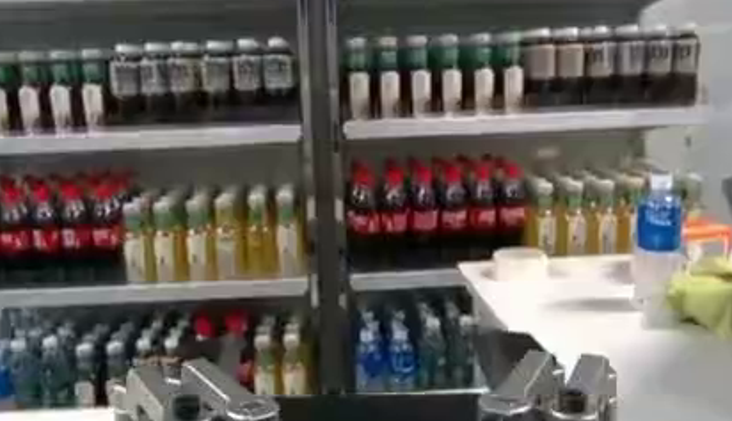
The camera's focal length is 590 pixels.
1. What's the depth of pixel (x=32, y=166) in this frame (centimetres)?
The camera is 162.0 centimetres from pixel (x=32, y=166).
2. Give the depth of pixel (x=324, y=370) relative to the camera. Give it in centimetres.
That's 134.8 centimetres.
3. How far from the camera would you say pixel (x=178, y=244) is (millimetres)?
It's 1384 millimetres away.
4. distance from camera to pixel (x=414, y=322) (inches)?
59.0 inches, roughly.
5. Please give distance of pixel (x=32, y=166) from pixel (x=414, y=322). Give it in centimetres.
Around 114.4 centimetres, point to point.
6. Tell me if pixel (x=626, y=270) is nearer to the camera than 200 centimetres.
Yes.
